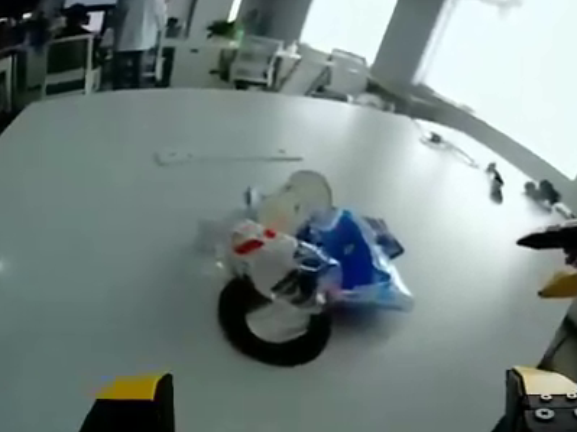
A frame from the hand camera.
**Question:** The spot at pixel 119,65 closer than 1 m to the lens? Return a boolean.
**Answer:** false

**Question:** Estimate depth: the spot at pixel 486,90. No need to be exact. Use a full sentence.
**Answer:** The spot at pixel 486,90 has a depth from the camera of 2.1 m.

**Question:** How far into the scene is the spot at pixel 226,22, counting from the camera? No need to be exact. Use a full sentence.
**Answer:** The distance from the camera to the spot at pixel 226,22 is 3.1 m.

**Question:** the spot at pixel 420,320 vs the spot at pixel 287,408, which is further away
Use a full sentence.
**Answer:** Of the pair the spot at pixel 420,320 and the spot at pixel 287,408, the one farther out is the spot at pixel 420,320.

**Question:** Estimate how far from the lens the spot at pixel 547,64 is. No need to be exact. Use a full sentence.
**Answer:** From the viewpoint of this photo, the spot at pixel 547,64 is 1.6 m away.

**Question:** Please determine how far apart the spot at pixel 287,408 and the spot at pixel 226,22 are. No need to be exact. Use a full sentence.
**Answer:** The distance from the spot at pixel 287,408 to the spot at pixel 226,22 is 3.9 m.

**Question:** Give me the direct distance from the spot at pixel 420,320 to the spot at pixel 515,36. No need to be exact. Use a full sentence.
**Answer:** The distance from the spot at pixel 420,320 to the spot at pixel 515,36 is 2.8 m.

**Question:** How far off is the spot at pixel 515,36 from whoever took this picture? No need to be exact. Use a full sentence.
**Answer:** The depth of the spot at pixel 515,36 is 1.7 m.

